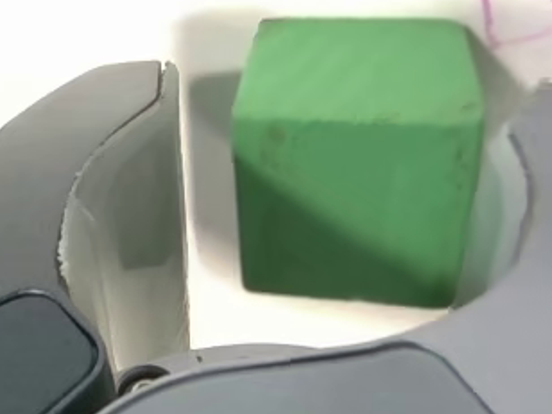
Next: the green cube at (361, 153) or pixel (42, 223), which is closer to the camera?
pixel (42, 223)
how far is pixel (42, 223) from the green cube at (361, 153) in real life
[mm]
55
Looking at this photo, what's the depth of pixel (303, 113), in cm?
11.5
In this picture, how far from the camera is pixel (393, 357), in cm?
6.5
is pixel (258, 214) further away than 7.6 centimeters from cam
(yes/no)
yes
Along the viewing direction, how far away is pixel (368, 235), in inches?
4.9
